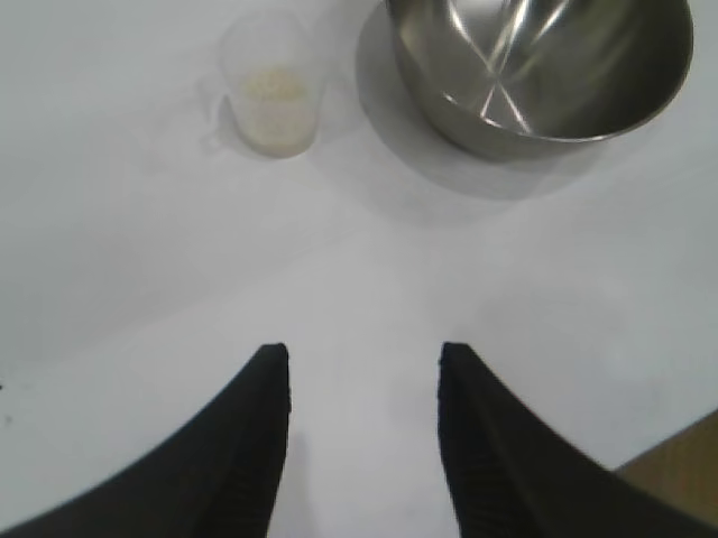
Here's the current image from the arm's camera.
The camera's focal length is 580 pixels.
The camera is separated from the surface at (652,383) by 39.1 cm.
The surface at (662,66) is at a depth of 39.1 cm.
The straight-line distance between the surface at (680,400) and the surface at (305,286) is 26.9 cm.
